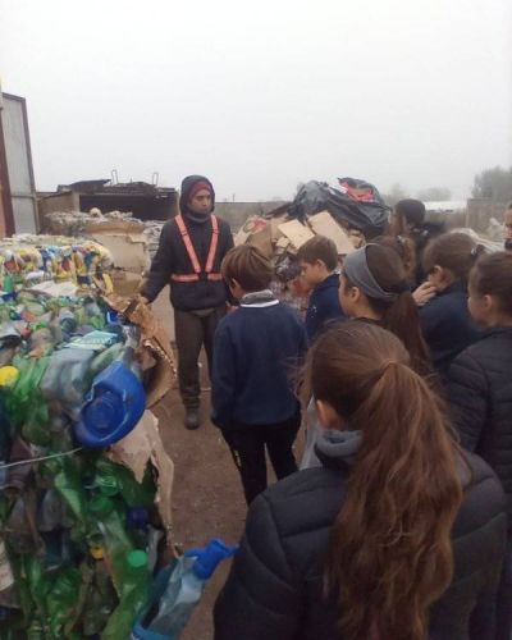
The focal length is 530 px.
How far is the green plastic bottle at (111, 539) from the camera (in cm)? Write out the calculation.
Endpoints: (90, 501), (119, 593)
Real span: about 23.0 cm
Apparent span = sqrt((119 - 90)^2 + (593 - 501)^2) = 96 px
Distance = focal length * real span / apparent span = 530 * 23.0 / 96 = 127.0 cm
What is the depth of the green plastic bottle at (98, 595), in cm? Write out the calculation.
Endpoints: (104, 562), (87, 639)
Real span: about 19.9 cm
Apparent span = sqrt((104 - 87)^2 + (639 - 562)^2) = 79 px
Distance = focal length * real span / apparent span = 530 * 19.9 / 79 = 133.5 cm
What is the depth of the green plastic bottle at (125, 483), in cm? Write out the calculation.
Endpoints: (95, 483), (155, 483)
Real span: about 14.7 cm
Apparent span = 155 - 95 = 60 px
Distance = focal length * real span / apparent span = 530 * 14.7 / 60 = 129.8 cm
